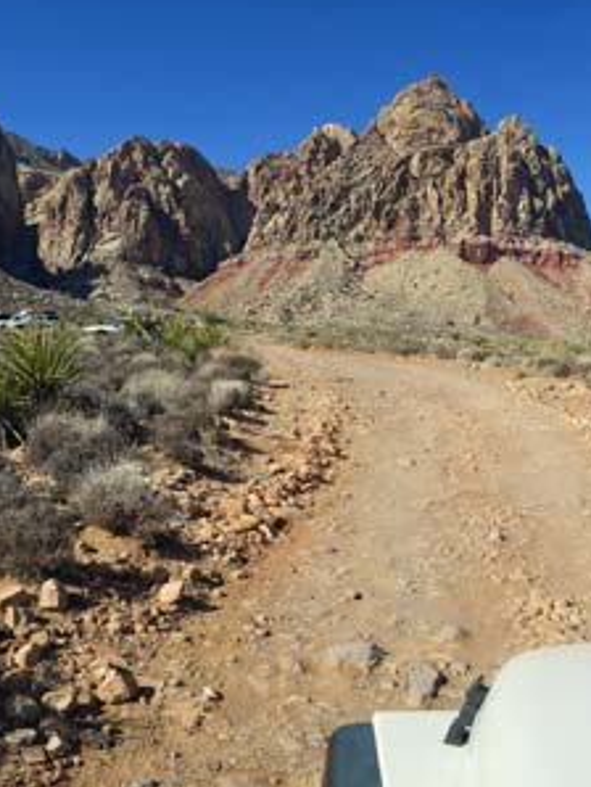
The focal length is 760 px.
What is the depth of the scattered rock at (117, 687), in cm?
451.2
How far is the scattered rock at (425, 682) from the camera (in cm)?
495.3
